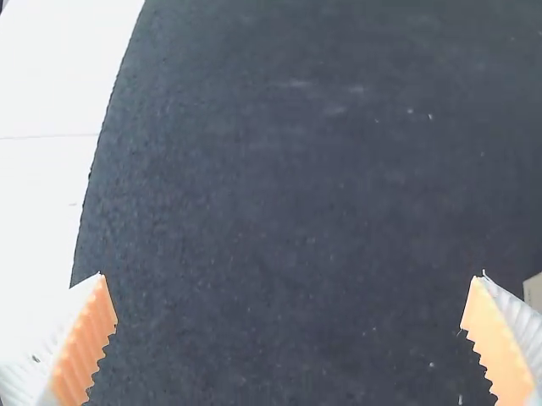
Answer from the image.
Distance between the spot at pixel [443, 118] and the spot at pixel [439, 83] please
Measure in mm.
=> 43 millimeters
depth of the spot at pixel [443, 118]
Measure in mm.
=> 417 millimeters
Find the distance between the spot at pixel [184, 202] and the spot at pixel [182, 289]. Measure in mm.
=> 73 millimeters
